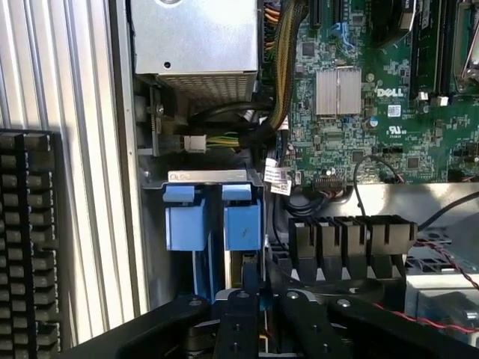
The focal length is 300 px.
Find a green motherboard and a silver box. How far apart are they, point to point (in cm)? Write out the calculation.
Green motherboard: at (428, 140), depth ~ 30.1 cm
Silver box: at (198, 44), depth ~ 14.8 cm
Difference in the image plane ~ 21.7 cm
Depth difference = 30.1 - 14.8 = 15.3 cm
Distance = sqrt(difference in the image plane**2 + depth difference**2) = sqrt(21.7**2 + 15.3**2) = 26.6 cm
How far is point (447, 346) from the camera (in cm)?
7.5
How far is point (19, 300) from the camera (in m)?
0.312
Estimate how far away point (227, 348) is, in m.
0.074
